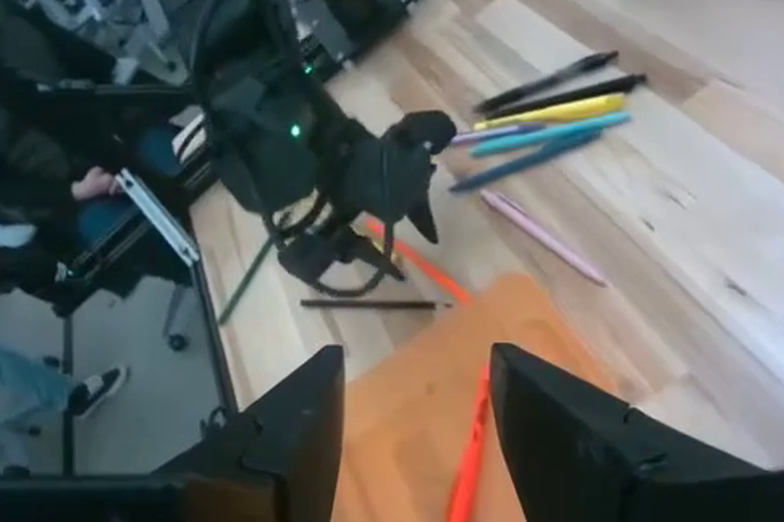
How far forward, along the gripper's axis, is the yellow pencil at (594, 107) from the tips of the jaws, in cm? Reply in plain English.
Projected onto the approach axis, the distance from the fingertips to the yellow pencil at (594, 107) comes to 39.1 centimeters.

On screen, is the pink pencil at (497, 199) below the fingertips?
No.

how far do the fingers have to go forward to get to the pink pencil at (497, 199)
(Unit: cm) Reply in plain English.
The forward offset of the pink pencil at (497, 199) from the gripper's fingertips along the tool axis is 37.8 centimeters.

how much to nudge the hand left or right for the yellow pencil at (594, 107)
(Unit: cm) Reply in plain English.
The left/right gap between the gripper fingers and the yellow pencil at (594, 107) measures 19.1 centimeters right.

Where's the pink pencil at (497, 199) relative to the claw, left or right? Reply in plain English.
With respect to the fingers, the pink pencil at (497, 199) is located on the right.

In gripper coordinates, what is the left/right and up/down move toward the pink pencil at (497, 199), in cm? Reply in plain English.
The in-plane displacement from the gripper axis to the pink pencil at (497, 199) amounts to 10.8 centimeters right and 5.0 centimeters down.

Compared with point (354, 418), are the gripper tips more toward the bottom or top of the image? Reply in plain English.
The gripper tips are closer to the top edge than point (354, 418).

